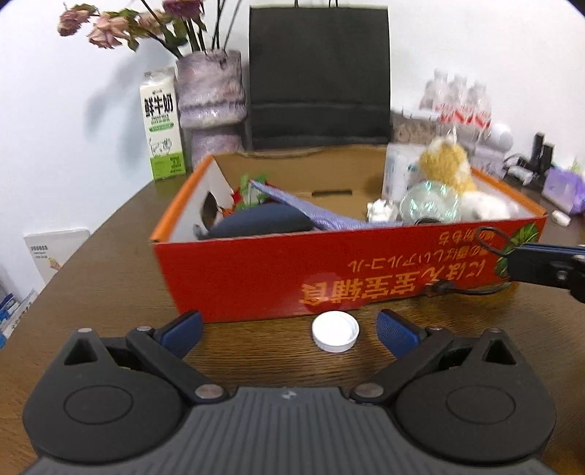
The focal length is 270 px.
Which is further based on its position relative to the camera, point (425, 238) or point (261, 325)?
point (261, 325)

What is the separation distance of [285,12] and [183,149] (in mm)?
340

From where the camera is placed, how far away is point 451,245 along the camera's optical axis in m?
0.168

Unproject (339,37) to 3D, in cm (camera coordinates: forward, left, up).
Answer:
(37.7, -8.7, 36.9)

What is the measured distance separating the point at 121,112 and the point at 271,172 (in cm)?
49.3

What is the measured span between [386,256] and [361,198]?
22.2 cm

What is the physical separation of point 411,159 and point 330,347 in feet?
0.773

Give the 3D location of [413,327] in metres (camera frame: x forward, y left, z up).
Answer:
(0.107, -0.053, -0.036)

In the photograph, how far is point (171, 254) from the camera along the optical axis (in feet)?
0.493

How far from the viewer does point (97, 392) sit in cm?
4.7

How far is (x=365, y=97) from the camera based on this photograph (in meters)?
0.431

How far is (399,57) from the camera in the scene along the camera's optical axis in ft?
1.553

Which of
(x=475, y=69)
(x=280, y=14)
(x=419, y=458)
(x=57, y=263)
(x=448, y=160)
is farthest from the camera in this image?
(x=57, y=263)

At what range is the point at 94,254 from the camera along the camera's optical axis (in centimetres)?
27.7

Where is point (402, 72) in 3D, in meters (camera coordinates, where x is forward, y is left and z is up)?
(0.493, -0.255, 0.392)

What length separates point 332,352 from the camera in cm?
16.5

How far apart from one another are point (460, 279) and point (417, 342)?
133 millimetres

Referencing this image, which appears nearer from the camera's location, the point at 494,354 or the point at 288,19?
the point at 494,354

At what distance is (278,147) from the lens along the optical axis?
0.483 meters

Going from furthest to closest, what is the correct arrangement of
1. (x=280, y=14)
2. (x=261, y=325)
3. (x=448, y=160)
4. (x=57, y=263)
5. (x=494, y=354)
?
(x=57, y=263) > (x=280, y=14) > (x=448, y=160) > (x=261, y=325) > (x=494, y=354)

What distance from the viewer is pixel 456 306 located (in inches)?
7.44

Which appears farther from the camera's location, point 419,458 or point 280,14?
point 280,14

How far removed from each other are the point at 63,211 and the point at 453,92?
3.859 ft
